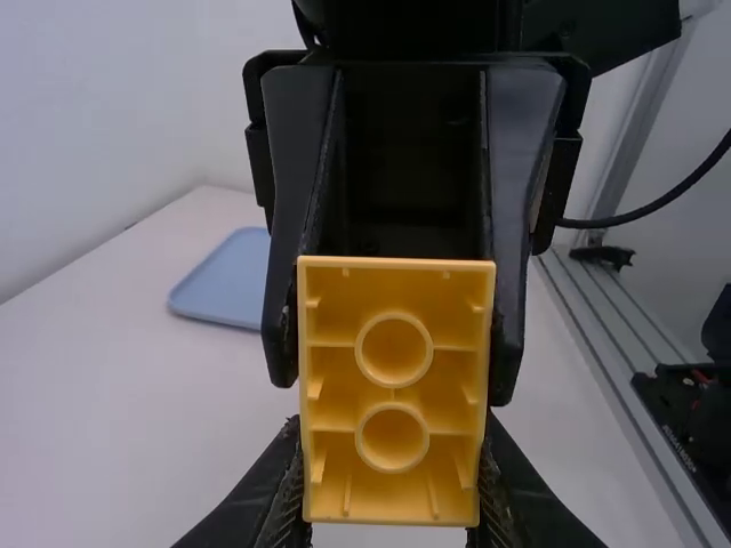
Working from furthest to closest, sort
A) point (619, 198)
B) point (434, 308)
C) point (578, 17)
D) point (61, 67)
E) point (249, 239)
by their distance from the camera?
point (619, 198) → point (249, 239) → point (61, 67) → point (578, 17) → point (434, 308)

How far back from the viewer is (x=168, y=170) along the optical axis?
2.520 feet

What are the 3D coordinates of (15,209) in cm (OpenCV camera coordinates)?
(-39.9, -7.6, 49.0)

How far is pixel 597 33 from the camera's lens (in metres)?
0.18

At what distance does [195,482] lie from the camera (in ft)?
1.07

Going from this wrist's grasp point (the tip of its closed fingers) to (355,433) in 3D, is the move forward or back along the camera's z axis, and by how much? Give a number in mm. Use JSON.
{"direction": "back", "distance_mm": 18}

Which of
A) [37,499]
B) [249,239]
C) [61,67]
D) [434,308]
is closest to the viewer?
[434,308]

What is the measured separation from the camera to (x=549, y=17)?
0.17 meters

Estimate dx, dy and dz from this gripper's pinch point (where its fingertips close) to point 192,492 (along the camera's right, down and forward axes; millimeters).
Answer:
(-132, 120, 224)

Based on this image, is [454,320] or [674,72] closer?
[454,320]

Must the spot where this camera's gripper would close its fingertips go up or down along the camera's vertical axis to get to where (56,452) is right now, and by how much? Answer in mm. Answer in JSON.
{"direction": "down", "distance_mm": 95}

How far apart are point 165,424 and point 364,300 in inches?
14.08

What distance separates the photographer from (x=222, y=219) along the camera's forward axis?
0.76 m

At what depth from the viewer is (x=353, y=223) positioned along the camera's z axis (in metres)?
0.14

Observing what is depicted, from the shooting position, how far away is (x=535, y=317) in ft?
2.11

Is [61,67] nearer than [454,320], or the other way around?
[454,320]

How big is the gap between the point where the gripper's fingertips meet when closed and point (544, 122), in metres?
0.08

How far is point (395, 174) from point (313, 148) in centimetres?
4.1

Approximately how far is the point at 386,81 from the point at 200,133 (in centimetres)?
82.2

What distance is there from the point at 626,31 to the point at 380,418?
19.4 centimetres

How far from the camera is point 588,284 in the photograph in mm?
719

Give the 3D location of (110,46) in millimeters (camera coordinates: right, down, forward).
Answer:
(-348, -304, 579)

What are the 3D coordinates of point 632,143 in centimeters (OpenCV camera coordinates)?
(45.2, -23.8, 77.9)

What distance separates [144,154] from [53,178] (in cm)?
17.8

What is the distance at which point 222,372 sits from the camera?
432 mm

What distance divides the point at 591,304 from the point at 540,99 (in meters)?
0.63

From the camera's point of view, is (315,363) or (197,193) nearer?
(315,363)
